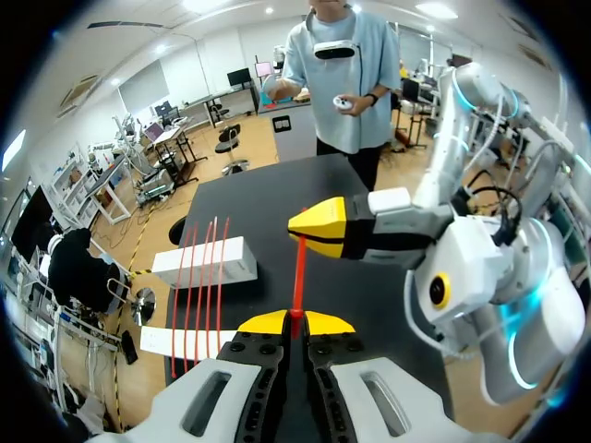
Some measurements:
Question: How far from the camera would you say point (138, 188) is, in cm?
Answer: 234.3 centimetres

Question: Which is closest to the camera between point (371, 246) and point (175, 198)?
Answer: point (371, 246)

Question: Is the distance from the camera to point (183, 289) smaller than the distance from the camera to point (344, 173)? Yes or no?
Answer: yes

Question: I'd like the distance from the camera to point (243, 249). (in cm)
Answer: 42.7 centimetres

